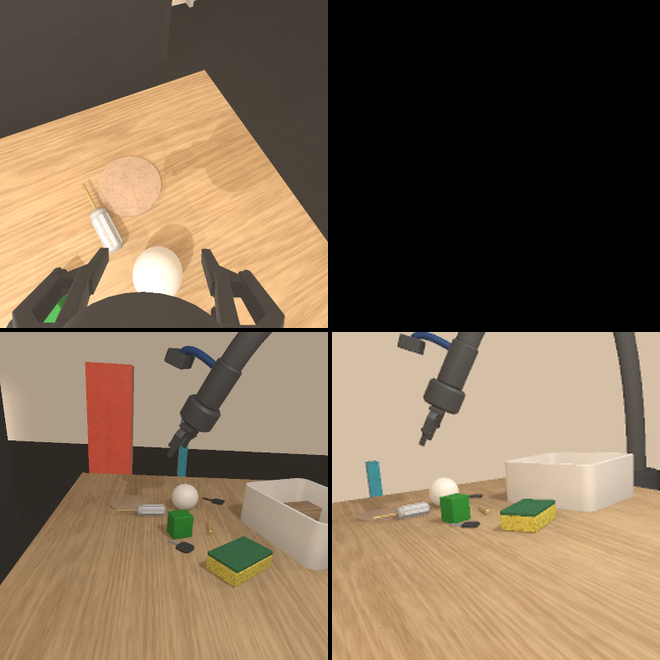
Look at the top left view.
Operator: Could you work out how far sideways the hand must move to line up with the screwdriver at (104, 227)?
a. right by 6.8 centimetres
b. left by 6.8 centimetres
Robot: b
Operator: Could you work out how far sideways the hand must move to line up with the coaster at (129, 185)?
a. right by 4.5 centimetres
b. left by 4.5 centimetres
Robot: b
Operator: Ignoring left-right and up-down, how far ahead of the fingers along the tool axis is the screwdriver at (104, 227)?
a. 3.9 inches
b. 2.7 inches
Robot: a
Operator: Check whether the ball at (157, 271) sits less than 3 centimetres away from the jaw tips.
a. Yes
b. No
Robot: b
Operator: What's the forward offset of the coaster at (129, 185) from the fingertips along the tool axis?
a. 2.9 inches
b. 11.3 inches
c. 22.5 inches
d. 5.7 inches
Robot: d
